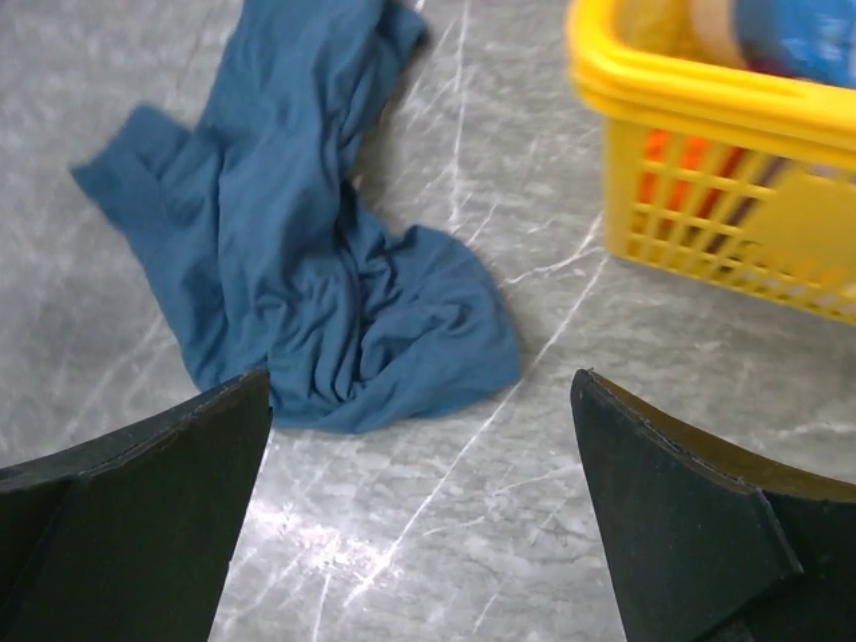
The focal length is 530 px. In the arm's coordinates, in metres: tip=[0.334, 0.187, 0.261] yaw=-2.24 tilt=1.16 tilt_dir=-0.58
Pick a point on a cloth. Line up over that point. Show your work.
Cloth: pixel (376, 328)
Spot straight below the gripper: (504, 435)
Offset right in the image ≈ -0.089 m
Offset up in the image ≈ 0.076 m
Image right, in the arm's axes = (cos(yaw), sin(yaw)) = (cos(-2.24), sin(-2.24)) = (-0.620, -0.784)
Image up, in the arm's axes = (-sin(yaw), cos(yaw)) = (0.784, -0.620)
Move = offset right × image right + offset up × image up = -0.089 × (-0.620, -0.784) + 0.076 × (0.784, -0.620) = (0.115, 0.023) m
Target = tip + move = (0.334, 0.187) + (0.115, 0.023) = (0.449, 0.210) m
Distance to move = √(0.115² + 0.023²) = 0.117 m
Lined up before the move (within 0.02 m)? 0.117 ≥ 0.02, so no
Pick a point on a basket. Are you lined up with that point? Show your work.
Basket: pixel (729, 163)
Spot straight below the gripper: (504, 435)
Offset right in the image ≈ 0.112 m
Offset up in the image ≈ 0.096 m
Image right, in the arm's axes = (cos(yaw), sin(yaw)) = (cos(-2.24), sin(-2.24)) = (-0.620, -0.784)
Image up, in the arm's axes = (-sin(yaw), cos(yaw)) = (0.784, -0.620)
Move = offset right × image right + offset up × image up = 0.112 × (-0.620, -0.784) + 0.096 × (0.784, -0.620) = (0.006, -0.147) m
Target = tip + move = (0.334, 0.187) + (0.006, -0.147) = (0.340, 0.040) m
Distance to move = √(0.006² + (-0.147)²) = 0.147 m
Lined up (within 0.02 m)? 0.147 ≥ 0.02, so no
